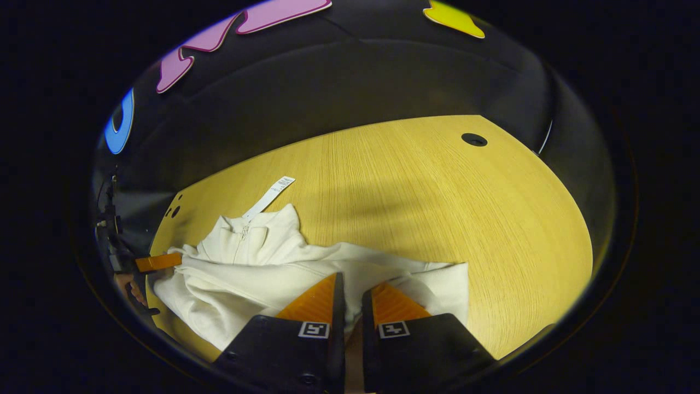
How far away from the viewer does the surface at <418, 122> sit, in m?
0.363 m
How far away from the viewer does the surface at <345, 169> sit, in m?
0.287 m
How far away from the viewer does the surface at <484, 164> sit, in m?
0.230 m
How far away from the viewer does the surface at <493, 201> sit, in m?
0.181 m
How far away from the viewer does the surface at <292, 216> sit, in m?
0.223 m
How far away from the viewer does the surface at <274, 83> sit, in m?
0.224 m
